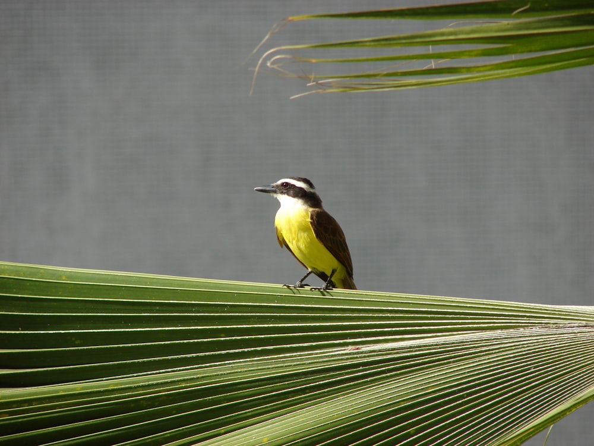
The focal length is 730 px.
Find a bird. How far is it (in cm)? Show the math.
Pixel: (310, 234)
Edge pixels: (281, 179), (345, 288)
Span in pixels = √((345 - 281)² + (288 - 179)²) = 126 px
Real span ≈ 12.5 cm
Distance from the camera = focal length × real span / span in pixels = 730 × 12.5 / 126 = 72.4 cm
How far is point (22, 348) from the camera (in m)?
0.357
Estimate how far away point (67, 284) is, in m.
0.367
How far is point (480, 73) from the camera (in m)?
0.328
